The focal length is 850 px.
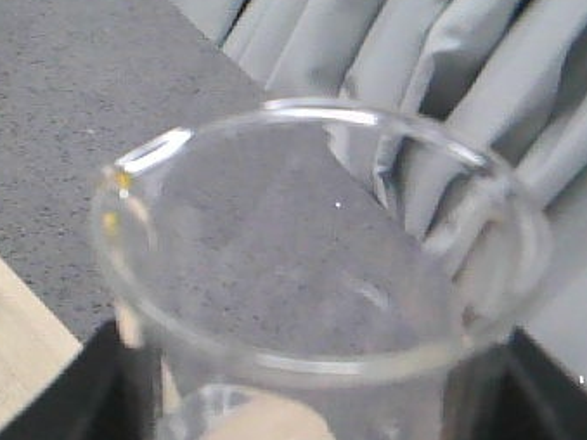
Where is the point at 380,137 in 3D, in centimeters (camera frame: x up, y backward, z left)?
(1.0, -10.6, -1.1)

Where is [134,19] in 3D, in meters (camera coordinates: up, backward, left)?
(0.159, -0.668, 0.127)

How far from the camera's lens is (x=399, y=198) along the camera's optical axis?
4.39 inches

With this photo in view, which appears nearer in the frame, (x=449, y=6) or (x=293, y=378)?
(x=293, y=378)

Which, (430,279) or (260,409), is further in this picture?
(430,279)

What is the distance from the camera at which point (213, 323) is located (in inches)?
4.62

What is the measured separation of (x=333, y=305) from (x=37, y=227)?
14.40 inches

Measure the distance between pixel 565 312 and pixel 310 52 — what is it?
277mm

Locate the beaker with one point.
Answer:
(319, 324)

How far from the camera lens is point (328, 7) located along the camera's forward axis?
0.632m

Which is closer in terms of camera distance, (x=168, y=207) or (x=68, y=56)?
(x=168, y=207)

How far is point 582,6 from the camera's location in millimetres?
530

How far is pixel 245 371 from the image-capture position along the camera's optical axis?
77 mm

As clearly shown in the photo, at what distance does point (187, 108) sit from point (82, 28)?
0.322ft

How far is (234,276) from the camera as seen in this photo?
11.7 centimetres

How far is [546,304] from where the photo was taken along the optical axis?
65.3 centimetres

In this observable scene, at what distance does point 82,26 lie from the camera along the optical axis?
0.623 m

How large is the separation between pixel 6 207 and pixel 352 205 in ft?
1.238
